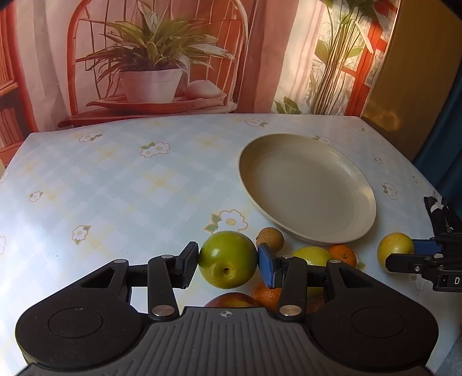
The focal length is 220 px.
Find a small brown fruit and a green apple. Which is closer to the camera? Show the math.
Small brown fruit: pixel (270, 235), depth ~ 21.1 cm
Green apple: pixel (228, 257), depth ~ 14.0 cm
Depths: 14.0 < 21.1
Closer to the camera: green apple
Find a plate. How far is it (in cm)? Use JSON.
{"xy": [302, 184], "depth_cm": 29.1}
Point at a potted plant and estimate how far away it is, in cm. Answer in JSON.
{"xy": [150, 56], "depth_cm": 37.2}
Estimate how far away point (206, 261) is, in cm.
14.4
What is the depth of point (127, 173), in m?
0.27
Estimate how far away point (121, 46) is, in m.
0.33
